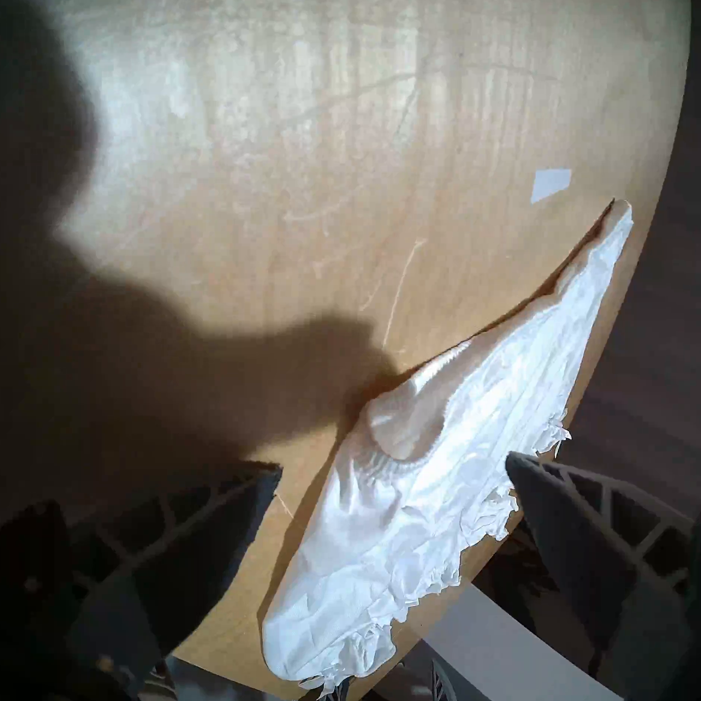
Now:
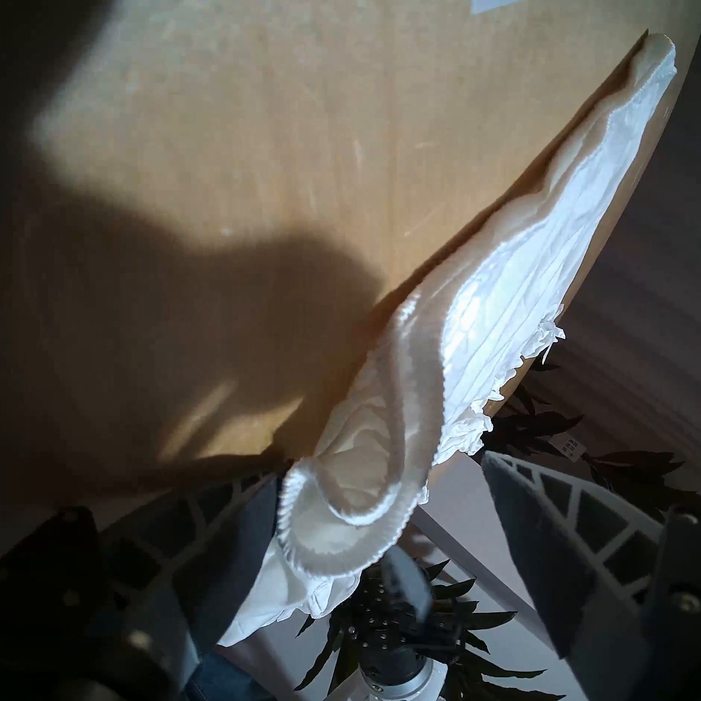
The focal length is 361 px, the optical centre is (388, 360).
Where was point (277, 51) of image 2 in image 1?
[475, 215]
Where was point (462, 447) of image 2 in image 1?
[491, 529]
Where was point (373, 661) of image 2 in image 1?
out of view
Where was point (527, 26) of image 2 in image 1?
[548, 209]
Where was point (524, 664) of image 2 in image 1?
out of view
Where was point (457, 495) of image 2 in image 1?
[467, 632]
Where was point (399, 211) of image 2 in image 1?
[491, 290]
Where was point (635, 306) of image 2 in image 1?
[630, 436]
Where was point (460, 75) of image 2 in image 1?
[521, 231]
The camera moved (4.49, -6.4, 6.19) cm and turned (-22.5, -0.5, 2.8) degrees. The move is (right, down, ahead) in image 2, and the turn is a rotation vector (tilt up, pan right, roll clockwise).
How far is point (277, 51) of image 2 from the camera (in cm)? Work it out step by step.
In image 1: (475, 215)
Lens distortion: too large to triangulate
Estimated depth ≈ 4.0 cm
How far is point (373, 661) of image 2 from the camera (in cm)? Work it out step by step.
In image 1: out of view, so can't triangulate
Estimated depth ≈ 30.6 cm
